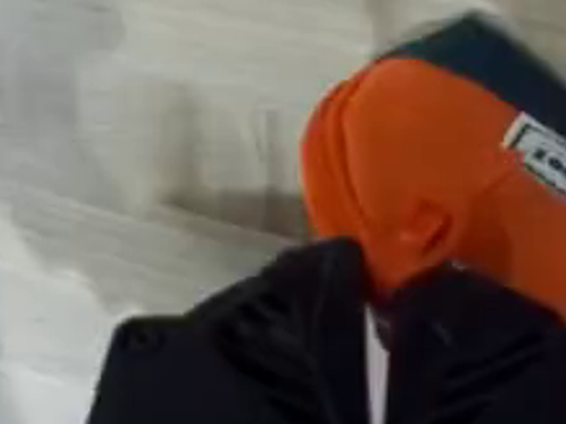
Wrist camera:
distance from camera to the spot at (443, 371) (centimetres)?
13.1 centimetres, roughly.

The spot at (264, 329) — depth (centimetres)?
Somewhere near 14.3 centimetres.

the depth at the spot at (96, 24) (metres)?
Approximately 0.329 metres.

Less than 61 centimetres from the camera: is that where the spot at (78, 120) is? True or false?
True

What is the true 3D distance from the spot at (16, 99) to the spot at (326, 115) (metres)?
Estimated: 0.146 metres.

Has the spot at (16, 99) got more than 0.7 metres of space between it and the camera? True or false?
False

